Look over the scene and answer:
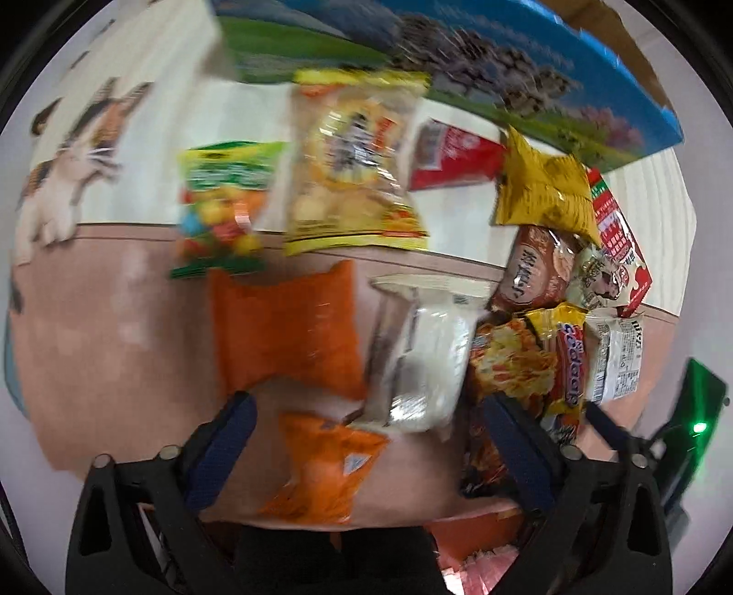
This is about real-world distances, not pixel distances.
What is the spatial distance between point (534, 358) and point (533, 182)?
0.151 m

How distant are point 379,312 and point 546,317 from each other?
137 millimetres

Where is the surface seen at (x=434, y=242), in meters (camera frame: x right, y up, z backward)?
(0.052, 0.053, -0.213)

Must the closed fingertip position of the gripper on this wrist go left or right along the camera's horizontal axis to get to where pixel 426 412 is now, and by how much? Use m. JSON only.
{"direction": "right", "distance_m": 0.045}

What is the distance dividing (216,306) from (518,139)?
287 millimetres

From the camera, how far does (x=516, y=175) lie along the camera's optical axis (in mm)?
199

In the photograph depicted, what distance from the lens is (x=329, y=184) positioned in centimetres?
19.1

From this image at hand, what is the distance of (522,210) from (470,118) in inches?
3.70

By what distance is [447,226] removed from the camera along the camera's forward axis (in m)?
0.213

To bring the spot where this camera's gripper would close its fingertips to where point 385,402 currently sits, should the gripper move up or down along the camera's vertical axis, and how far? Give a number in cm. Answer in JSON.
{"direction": "down", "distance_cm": 3.5}

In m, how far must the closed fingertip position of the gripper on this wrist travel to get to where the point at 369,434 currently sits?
0.096

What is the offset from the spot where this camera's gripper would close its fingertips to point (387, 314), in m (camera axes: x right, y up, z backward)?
(0.015, 0.031, -0.077)

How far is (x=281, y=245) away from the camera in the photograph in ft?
0.646

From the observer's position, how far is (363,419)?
0.206 meters

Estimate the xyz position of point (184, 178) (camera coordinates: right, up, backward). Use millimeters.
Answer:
(-149, 106, -175)

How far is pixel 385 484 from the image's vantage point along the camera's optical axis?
0.229m

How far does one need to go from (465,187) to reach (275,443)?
264 mm

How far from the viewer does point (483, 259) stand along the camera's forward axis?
0.715 feet

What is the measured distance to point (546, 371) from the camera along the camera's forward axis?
0.188 m

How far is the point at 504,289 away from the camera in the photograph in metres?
0.215

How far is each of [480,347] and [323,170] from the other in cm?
18.0

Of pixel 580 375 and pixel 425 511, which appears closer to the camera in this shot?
pixel 580 375

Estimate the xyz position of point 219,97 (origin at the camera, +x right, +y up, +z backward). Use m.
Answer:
(-0.131, 0.187, -0.169)
